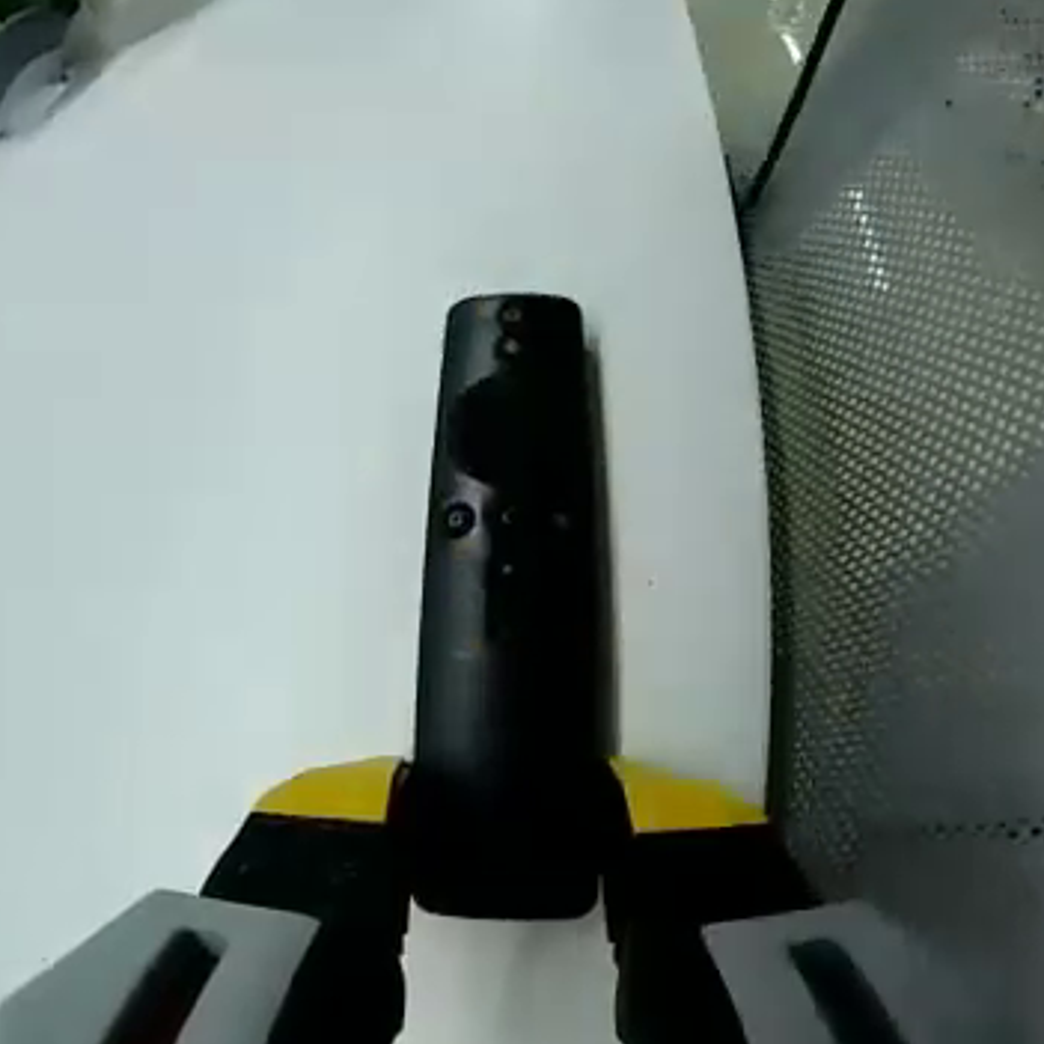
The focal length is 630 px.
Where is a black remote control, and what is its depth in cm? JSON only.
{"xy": [504, 786], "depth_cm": 10.2}
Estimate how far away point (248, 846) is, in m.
0.07
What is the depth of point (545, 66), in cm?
26.0
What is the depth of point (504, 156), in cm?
22.3
